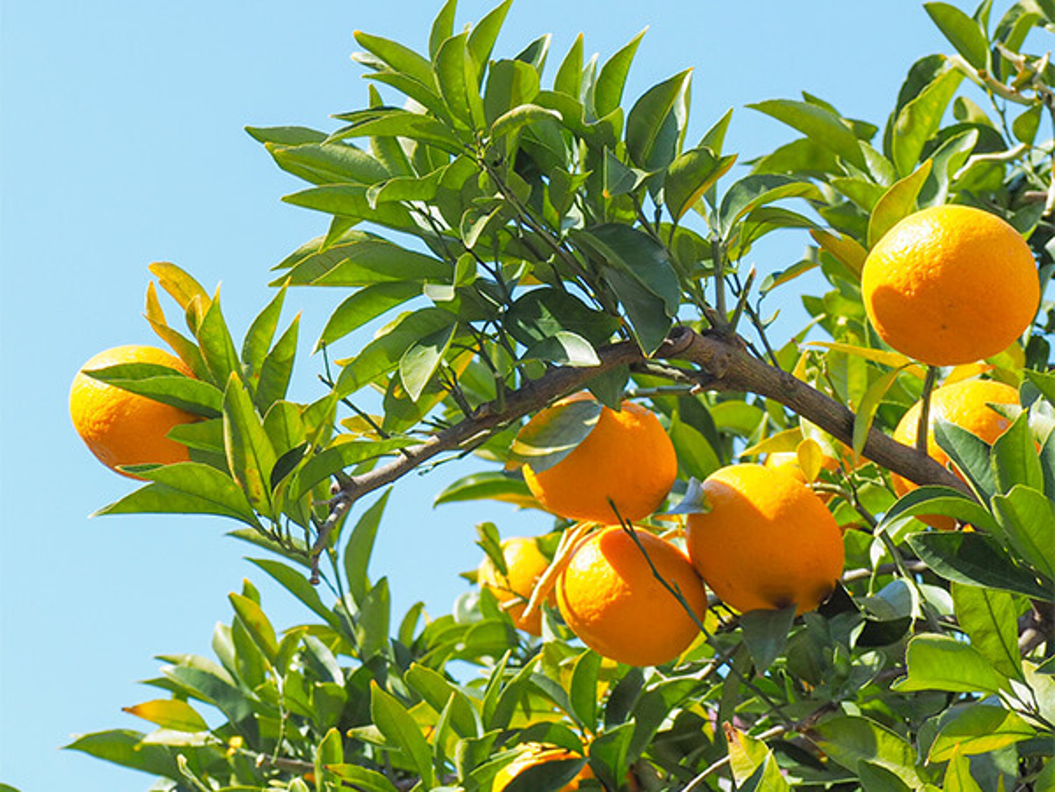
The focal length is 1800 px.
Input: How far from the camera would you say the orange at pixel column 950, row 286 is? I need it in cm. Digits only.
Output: 82.8
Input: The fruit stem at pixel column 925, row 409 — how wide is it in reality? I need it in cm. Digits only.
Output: 0.4
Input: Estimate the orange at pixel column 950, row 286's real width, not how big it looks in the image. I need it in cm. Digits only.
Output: 8.2
